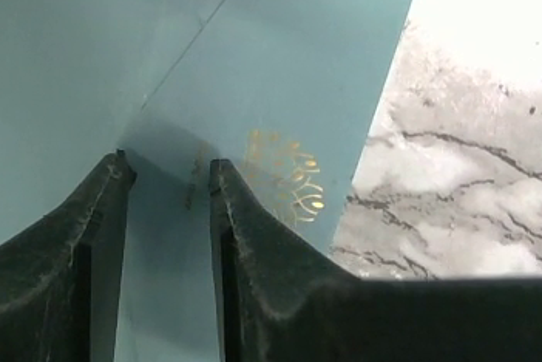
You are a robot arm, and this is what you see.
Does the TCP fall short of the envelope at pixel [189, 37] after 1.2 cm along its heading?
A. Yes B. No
A
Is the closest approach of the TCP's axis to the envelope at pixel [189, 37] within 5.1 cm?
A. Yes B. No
A
